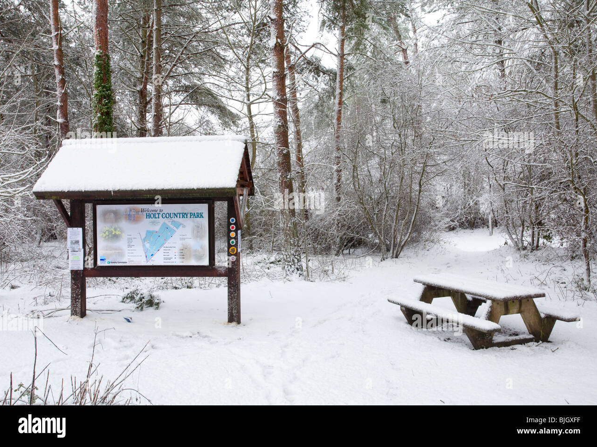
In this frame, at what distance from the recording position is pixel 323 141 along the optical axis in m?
13.1

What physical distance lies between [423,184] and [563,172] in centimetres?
535

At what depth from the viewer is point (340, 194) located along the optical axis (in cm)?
1320

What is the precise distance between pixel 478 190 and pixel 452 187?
74.5 inches

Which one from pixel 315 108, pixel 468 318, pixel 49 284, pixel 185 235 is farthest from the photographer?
pixel 315 108

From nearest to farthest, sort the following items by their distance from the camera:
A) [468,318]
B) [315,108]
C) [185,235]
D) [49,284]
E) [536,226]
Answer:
[468,318] < [185,235] < [49,284] < [536,226] < [315,108]

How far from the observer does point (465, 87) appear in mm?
9420

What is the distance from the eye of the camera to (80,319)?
5.11 meters

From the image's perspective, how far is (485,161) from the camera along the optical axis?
38.4 feet

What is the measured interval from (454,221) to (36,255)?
22061mm

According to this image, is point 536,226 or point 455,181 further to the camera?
point 455,181

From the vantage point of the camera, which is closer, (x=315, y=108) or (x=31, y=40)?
(x=31, y=40)

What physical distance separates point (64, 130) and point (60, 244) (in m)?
5.63

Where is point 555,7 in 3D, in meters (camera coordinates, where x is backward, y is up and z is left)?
(-6.50, 3.80, -4.51)

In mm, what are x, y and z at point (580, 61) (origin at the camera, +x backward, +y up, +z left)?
(-6392, 2799, -4877)

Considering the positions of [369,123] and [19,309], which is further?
[369,123]

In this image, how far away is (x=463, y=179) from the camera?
18.8 metres

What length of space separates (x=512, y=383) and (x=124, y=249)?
483cm

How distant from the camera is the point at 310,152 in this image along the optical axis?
11.9 meters

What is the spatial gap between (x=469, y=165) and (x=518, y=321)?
7.30m

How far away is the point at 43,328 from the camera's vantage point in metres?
4.61

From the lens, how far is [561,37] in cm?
668

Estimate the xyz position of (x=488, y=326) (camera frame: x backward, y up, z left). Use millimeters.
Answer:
(-4000, -1111, -2057)
